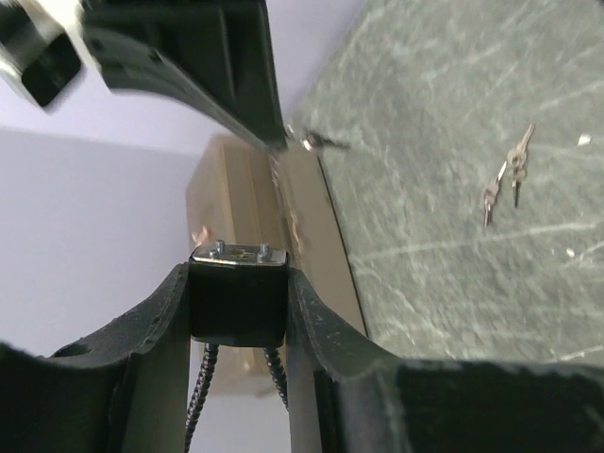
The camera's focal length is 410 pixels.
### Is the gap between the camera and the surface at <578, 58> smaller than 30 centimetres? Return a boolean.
false

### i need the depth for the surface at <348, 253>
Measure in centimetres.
It's 69.3 centimetres away.

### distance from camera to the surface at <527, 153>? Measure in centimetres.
About 45.1 centimetres from the camera.

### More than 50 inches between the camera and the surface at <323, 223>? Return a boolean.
false

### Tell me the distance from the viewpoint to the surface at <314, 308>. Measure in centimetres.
Depth: 10.3 centimetres.

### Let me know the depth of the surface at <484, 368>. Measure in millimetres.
Close to 35 millimetres.

